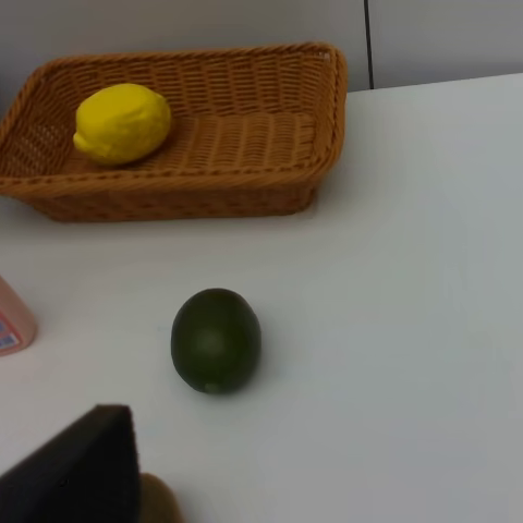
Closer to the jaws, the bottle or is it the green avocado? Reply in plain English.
Of the bottle and the green avocado, the one with less distance to the fingertips is the green avocado.

